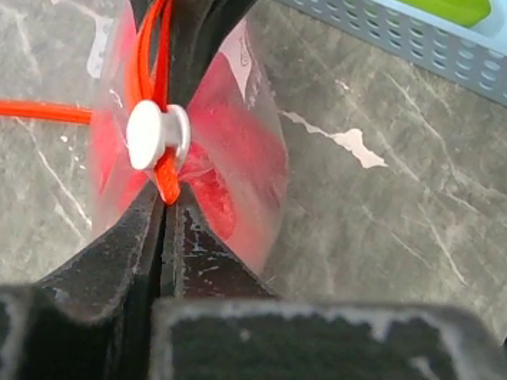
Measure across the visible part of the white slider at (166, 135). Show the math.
Actual span ≈ 1.5 cm
Endpoints: (126, 135), (191, 135)
Apparent span = 191 - 126 = 65 px
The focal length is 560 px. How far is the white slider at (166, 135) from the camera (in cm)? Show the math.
Depth = focal length · actual span / apparent span = 560 · 1.5 / 65 = 12.9 cm
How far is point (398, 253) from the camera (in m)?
0.338
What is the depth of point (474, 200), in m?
0.334
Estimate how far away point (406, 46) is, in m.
0.350
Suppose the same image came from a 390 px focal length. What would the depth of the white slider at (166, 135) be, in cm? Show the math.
Depth = focal length · actual span / apparent span = 390 · 1.5 / 65 = 9.0 cm
